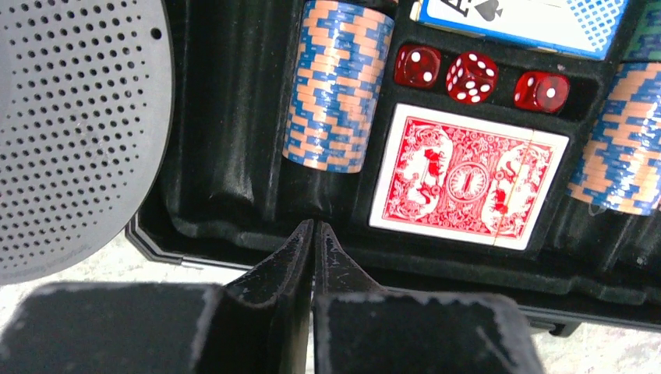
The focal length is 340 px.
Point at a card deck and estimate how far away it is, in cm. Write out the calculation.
Position in the image: (469, 167)
Edges: (382, 164), (545, 196)
Size in pixels = √((545 - 382)² + (196 - 164)²) = 166 px
True size ≈ 9.0 cm
Depth = focal length · true size / size in pixels = 340 · 9.0 / 166 = 18.4 cm
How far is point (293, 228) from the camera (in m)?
0.175
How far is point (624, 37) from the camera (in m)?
0.154
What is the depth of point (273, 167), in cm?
16.7
